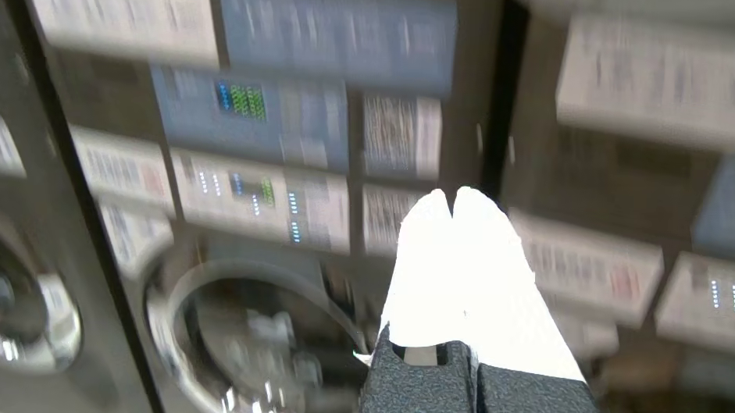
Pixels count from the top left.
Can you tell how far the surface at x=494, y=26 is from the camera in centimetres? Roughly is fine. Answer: 57 cm
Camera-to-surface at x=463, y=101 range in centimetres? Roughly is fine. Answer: 61 cm
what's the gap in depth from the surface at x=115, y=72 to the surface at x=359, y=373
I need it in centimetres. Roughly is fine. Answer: 18 cm
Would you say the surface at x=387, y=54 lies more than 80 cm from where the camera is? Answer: no
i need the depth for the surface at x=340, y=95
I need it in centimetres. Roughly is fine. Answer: 64 cm
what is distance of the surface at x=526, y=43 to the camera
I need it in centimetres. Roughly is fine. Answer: 56 cm
